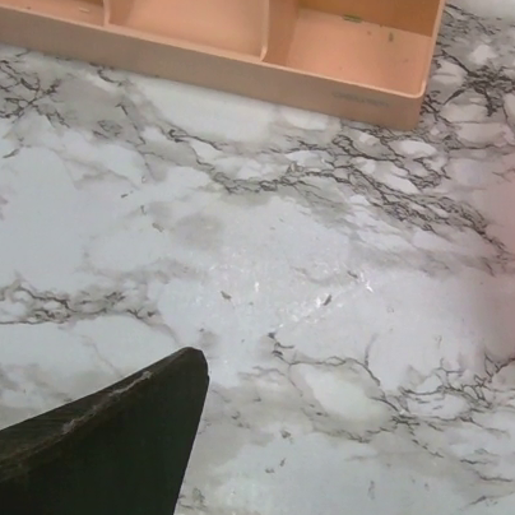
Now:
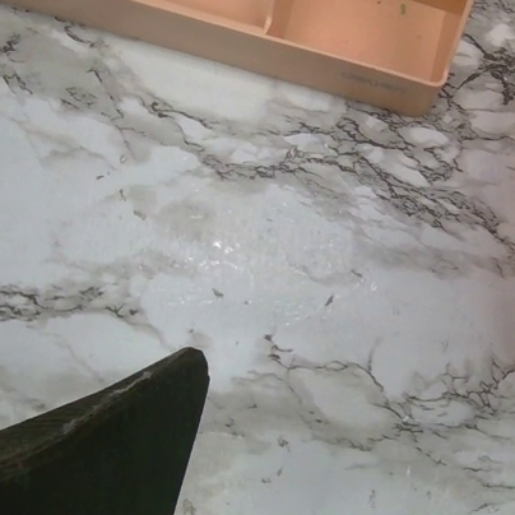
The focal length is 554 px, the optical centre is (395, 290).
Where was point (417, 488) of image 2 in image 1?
[415, 480]
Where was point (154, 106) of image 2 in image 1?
[172, 133]
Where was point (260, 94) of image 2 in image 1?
[264, 118]
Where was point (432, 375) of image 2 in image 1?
[427, 369]
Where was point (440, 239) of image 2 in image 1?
[430, 241]
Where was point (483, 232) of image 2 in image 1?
[472, 233]
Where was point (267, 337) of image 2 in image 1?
[270, 334]
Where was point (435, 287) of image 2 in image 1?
[427, 286]
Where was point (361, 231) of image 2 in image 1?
[356, 236]
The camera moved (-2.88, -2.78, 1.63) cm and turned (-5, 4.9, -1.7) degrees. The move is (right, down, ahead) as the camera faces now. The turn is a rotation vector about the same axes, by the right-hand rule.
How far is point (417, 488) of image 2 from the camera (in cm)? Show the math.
Match in image 1: (415, 480)
Lens distortion: small
Corrected for the turn = (415, 480) rotated by (5, -4.9, 1.7) degrees = (363, 427)
Shift in y = 427 - 488 = -61 px
Pixels from centre = 427 - 290 = 137 px
Depth = (focal length * move down - pixels from centre * move ahead) / shift = (554 * (-2.78) - 137 * 1.63) / (-61) = (-1540.12 - 223.31) / (-61) = -1763.43 / (-61) = 28.9 cm
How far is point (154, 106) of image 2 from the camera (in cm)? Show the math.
Match in image 1: (172, 133)
Lens distortion: small
Corrected for the turn = (172, 133) rotated by (5, -4.9, 1.7) degrees = (113, 64)
Shift in y = 64 - 106 = -42 px
Pixels from centre = 64 - 290 = -226 px
Depth = (focal length * move down - pixels from centre * move ahead) / shift = (554 * (-2.78) - (-226) * 1.63) / (-42) = (-1540.12 - (-368.38)) / (-42) = -1171.74 / (-42) = 27.9 cm
